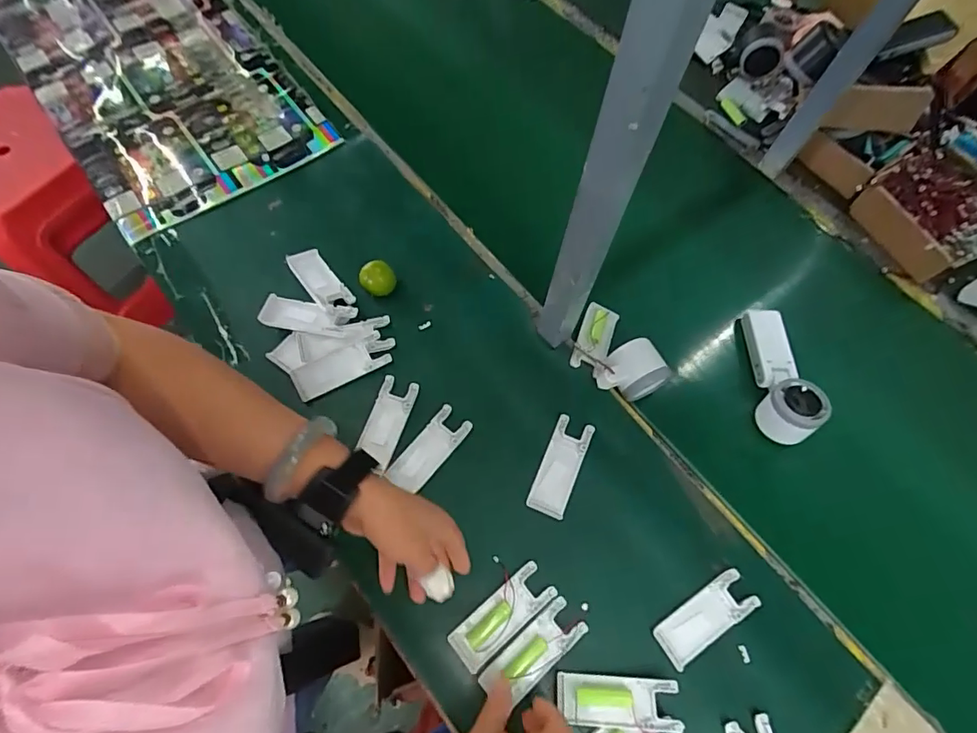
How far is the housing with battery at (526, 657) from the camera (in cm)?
46.7
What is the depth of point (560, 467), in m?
0.541
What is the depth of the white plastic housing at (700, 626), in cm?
49.4
